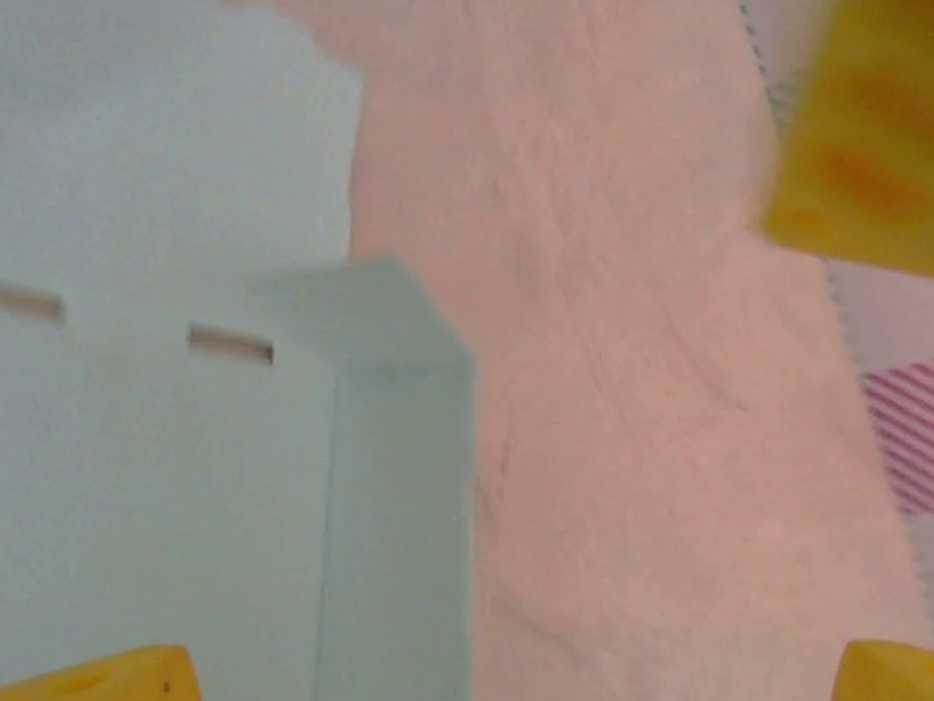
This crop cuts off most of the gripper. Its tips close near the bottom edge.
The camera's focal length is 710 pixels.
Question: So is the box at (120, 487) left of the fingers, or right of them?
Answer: left

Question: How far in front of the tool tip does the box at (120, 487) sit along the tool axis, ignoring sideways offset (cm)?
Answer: 5.6

